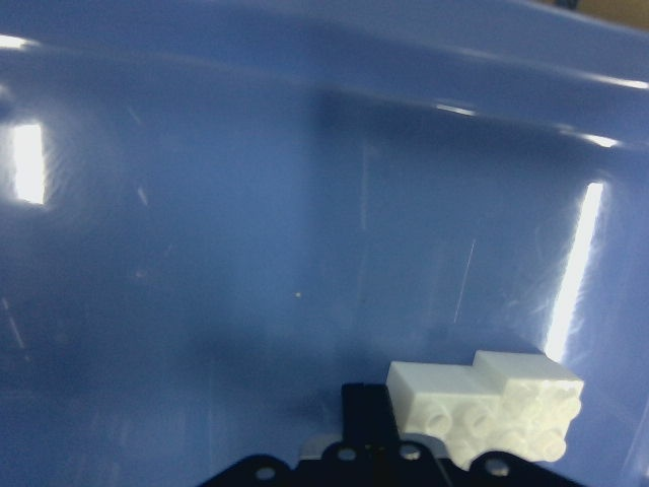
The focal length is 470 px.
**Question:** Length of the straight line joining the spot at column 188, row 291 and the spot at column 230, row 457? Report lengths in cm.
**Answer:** 6.1 centimetres

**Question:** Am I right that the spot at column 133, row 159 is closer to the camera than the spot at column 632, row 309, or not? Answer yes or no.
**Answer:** Yes

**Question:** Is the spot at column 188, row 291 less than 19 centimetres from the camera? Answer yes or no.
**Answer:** Yes

